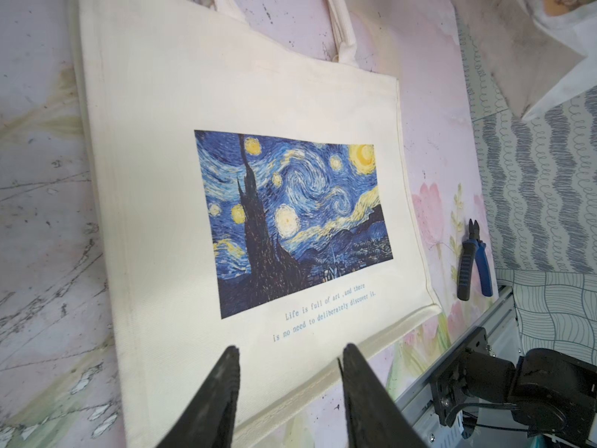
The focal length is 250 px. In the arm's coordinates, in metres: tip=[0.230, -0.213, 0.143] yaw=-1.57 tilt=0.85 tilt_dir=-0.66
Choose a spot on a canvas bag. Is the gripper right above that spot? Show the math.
Canvas bag: at (175, 69)
Where the gripper would land: (202, 311)
Gap right in the image ≈ -0.032 m
Gap up in the image ≈ 0.178 m
Image right, in the arm's axes = (cos(yaw), sin(yaw)) = (cos(-1.57), sin(-1.57)) = (0.001, -1.000)
Image up, in the arm's axes = (-sin(yaw), cos(yaw)) = (1.000, 0.001)
Move = gap right × image right + gap up × image up = -0.032 × (0.001, -1.000) + 0.178 × (1.000, 0.001) = (0.178, 0.032) m
Target = tip + move = (0.230, -0.213) + (0.178, 0.032) = (0.408, -0.181) m
Length of the move = √(0.178² + 0.032²) = 0.181 m
Lined up (within 0.02 m)? 0.181 ≥ 0.02, so no
